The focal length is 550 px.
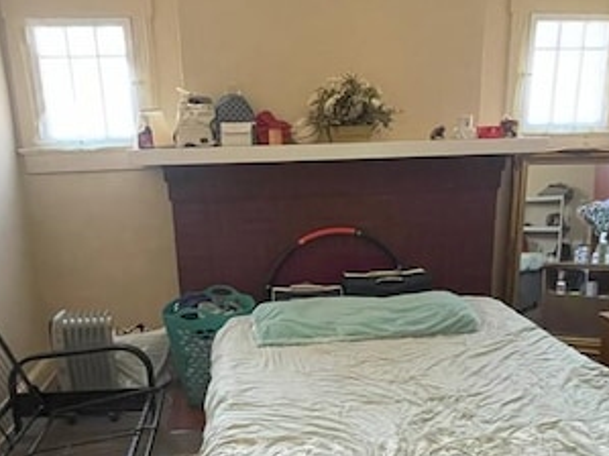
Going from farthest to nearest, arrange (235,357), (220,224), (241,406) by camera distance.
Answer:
(220,224), (235,357), (241,406)

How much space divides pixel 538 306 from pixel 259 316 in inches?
78.3

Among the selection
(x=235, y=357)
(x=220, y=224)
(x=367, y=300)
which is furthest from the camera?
(x=220, y=224)

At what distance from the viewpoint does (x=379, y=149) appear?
295cm

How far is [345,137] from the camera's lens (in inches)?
119

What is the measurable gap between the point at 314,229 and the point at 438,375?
4.62ft

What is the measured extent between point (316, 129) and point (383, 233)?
0.71 meters

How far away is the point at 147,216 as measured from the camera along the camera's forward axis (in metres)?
3.33

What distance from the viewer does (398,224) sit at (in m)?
3.24

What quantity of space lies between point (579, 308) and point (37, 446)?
311 cm

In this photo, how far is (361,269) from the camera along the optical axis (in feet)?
10.7

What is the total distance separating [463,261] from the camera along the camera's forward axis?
10.9 feet

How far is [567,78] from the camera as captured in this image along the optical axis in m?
3.59

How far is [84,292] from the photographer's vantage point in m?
3.33

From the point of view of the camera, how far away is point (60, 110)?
3.28 m

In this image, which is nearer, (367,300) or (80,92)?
(367,300)

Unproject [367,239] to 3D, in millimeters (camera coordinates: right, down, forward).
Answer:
(363, 86, 3218)

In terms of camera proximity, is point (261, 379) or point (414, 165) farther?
point (414, 165)

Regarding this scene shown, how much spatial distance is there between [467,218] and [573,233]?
30.0 inches

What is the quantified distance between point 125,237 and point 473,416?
238 centimetres

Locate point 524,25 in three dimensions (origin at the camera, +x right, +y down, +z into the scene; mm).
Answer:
(1294, -1159, 3468)

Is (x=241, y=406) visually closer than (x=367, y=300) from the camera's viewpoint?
Yes

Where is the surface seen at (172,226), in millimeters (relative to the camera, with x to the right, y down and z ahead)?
(-794, 16, 3347)
